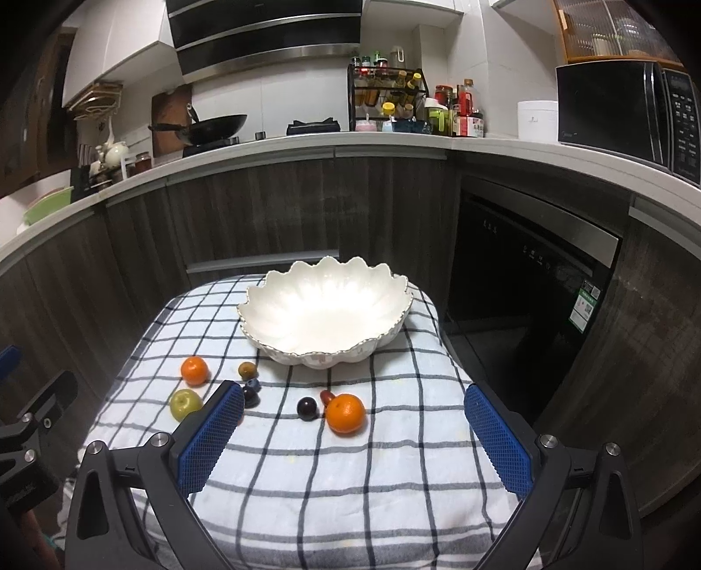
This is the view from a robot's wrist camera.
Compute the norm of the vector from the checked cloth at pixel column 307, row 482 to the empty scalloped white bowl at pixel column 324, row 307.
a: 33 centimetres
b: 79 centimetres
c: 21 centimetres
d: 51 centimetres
a: 33 centimetres
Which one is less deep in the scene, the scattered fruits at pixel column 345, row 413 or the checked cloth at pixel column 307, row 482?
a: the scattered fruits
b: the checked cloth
b: the checked cloth
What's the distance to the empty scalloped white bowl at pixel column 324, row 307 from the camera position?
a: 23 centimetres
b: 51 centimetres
b: 51 centimetres
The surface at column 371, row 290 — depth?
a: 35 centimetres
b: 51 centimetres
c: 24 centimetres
b: 51 centimetres
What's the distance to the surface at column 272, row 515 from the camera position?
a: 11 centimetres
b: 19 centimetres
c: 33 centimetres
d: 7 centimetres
b: 19 centimetres
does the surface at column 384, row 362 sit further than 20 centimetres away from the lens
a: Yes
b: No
a: Yes
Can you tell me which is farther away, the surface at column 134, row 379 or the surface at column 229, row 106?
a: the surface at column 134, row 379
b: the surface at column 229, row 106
b: the surface at column 229, row 106
